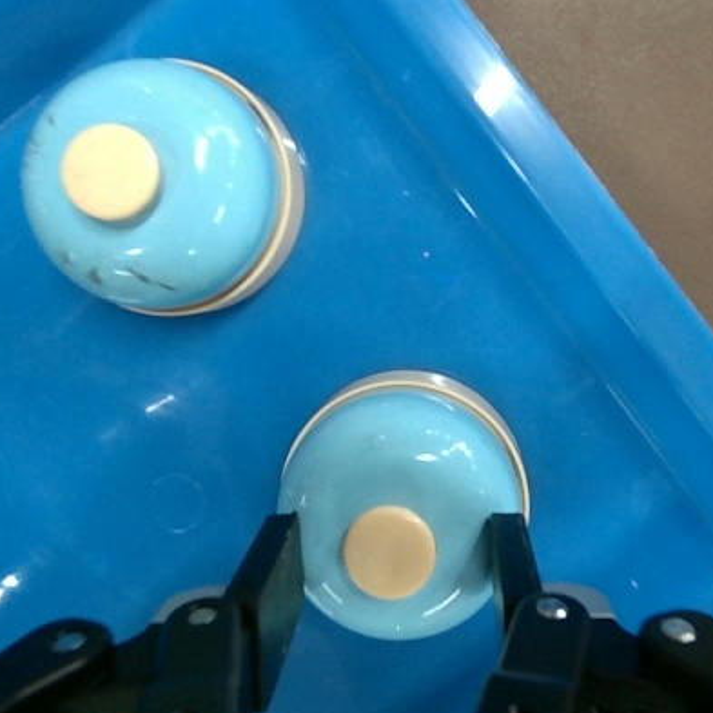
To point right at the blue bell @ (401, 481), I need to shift 0.3 cm to the right and 2.2 cm up.
